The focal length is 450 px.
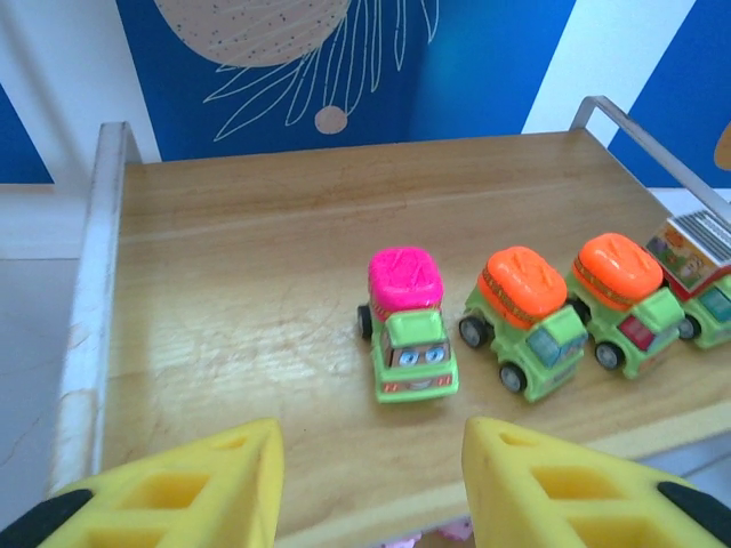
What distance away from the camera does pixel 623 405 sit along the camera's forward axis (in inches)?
6.74

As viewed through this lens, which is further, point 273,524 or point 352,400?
point 352,400

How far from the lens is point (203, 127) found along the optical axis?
0.48 m

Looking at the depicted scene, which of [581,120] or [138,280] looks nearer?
[138,280]

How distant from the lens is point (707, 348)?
190 mm

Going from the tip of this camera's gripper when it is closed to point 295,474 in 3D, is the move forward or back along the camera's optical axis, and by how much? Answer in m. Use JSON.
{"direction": "forward", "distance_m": 0.050}

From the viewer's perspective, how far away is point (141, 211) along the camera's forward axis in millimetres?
211

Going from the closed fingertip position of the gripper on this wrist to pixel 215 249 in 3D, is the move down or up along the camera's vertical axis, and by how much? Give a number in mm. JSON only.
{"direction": "up", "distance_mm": 46}

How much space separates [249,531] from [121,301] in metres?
0.14

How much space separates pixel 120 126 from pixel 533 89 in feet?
1.42

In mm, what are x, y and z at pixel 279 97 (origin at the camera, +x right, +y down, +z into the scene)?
(-90, -182, 463)

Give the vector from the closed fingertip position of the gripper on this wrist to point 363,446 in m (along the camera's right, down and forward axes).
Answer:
(-0.002, 0.024, 0.058)

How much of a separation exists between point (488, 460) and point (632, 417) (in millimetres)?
124

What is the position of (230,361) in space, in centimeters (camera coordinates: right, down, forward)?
(-5.0, 3.3, 16.7)

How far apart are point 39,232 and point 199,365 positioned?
0.54 meters

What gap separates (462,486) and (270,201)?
154 millimetres

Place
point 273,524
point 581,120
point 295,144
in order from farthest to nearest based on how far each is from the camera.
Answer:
1. point 295,144
2. point 581,120
3. point 273,524

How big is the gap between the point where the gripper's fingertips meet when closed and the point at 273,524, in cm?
2.5

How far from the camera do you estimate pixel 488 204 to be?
0.791 feet

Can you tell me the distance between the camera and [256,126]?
486 millimetres

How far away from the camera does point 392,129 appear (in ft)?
1.67

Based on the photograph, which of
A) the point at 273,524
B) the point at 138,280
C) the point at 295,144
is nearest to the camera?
the point at 273,524

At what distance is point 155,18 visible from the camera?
393mm

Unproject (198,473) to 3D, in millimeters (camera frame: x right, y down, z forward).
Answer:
(-27, 32, 71)

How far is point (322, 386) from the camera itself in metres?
0.16

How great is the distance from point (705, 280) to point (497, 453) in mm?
160

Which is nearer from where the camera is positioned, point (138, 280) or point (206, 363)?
point (206, 363)
